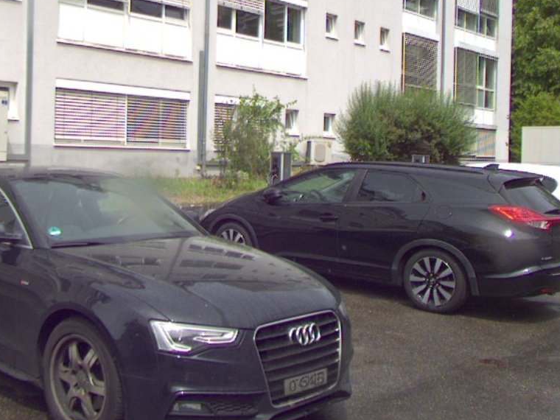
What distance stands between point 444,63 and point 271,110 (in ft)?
47.0

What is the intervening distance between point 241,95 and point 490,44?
17140 millimetres

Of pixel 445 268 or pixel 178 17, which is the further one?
pixel 178 17

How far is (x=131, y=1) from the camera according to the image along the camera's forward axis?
20.2m

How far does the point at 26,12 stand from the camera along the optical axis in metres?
14.3

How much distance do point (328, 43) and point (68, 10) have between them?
33.0 ft

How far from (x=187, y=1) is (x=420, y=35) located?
1260cm

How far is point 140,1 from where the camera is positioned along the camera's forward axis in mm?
19937

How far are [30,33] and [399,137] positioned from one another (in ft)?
29.7

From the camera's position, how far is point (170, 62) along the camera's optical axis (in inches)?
702

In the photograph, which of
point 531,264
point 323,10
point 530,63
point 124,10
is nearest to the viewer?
point 531,264

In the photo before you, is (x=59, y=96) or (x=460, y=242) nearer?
(x=460, y=242)

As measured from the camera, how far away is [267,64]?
21205 mm

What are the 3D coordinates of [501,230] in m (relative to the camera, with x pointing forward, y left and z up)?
(7.43, -2.04, -0.17)

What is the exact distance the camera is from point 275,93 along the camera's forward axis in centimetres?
2138

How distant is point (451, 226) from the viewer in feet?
25.1

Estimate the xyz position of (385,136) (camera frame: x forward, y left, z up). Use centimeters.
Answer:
(1824, -245, 171)

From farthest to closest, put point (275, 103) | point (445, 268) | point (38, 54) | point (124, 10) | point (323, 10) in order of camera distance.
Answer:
point (323, 10)
point (275, 103)
point (124, 10)
point (38, 54)
point (445, 268)

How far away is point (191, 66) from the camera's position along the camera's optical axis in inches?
726

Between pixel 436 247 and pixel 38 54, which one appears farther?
pixel 38 54

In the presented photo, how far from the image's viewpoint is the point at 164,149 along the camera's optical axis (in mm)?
17886

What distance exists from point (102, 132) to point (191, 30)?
3896mm

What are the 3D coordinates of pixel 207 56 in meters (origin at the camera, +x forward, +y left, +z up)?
(18.79, 1.88, 3.85)
